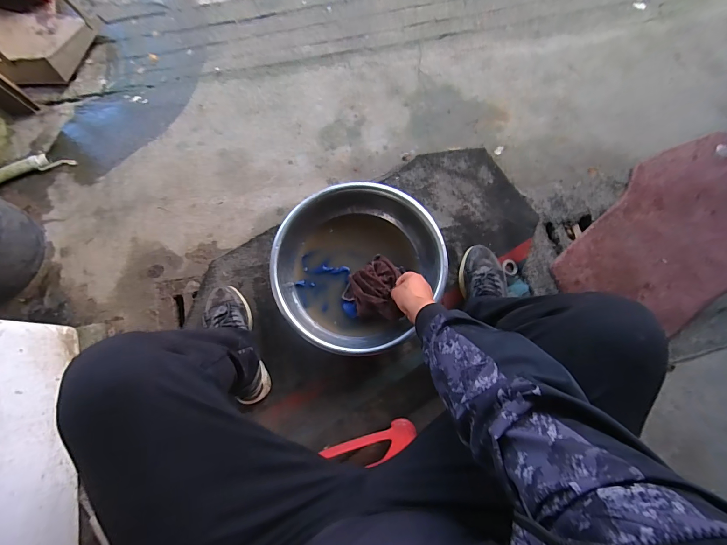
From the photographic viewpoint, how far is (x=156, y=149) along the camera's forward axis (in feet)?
3.321

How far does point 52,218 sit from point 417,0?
4.356 feet

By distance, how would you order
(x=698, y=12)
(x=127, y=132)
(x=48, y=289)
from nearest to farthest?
(x=48, y=289) → (x=127, y=132) → (x=698, y=12)

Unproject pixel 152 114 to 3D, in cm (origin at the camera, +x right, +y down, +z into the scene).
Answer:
(-63.4, -47.5, 104.4)

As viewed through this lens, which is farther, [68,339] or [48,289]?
[48,289]

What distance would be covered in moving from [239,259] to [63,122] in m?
0.682

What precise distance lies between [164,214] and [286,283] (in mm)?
414

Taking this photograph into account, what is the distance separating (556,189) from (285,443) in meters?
1.000

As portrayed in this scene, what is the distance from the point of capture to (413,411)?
0.886 metres

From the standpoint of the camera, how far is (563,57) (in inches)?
43.41

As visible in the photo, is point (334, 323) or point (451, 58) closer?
point (334, 323)

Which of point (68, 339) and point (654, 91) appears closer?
point (68, 339)

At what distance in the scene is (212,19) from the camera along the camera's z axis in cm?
117.7

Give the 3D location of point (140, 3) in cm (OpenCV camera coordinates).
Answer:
(-74.3, -89.7, 115.6)

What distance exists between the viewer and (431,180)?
1.012 m

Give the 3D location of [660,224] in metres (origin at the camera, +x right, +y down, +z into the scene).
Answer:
(0.850, -0.137, 0.996)

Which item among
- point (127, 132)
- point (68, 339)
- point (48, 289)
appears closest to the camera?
point (68, 339)

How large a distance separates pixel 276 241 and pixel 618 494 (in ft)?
2.455

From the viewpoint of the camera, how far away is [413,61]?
110.5cm

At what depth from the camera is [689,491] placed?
0.722 ft

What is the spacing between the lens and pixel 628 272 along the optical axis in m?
0.942

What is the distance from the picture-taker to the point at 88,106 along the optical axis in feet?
3.428

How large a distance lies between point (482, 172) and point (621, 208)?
41.4cm
